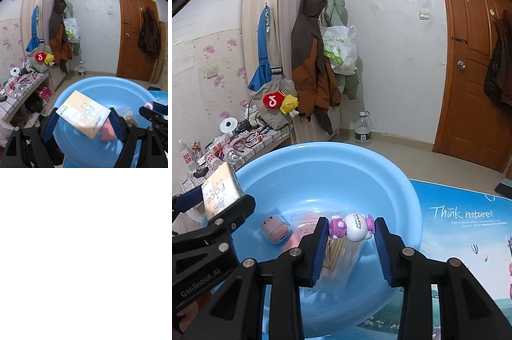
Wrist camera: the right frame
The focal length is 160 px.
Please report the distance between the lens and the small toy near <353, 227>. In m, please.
Approximately 0.108 m

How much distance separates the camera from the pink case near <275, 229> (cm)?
Approximately 20.5 cm

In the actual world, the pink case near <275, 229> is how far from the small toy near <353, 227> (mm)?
Approximately 148 mm

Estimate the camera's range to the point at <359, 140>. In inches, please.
Approximately 60.3 in

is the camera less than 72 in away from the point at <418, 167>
Yes

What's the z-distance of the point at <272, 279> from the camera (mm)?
Approximately 61 mm

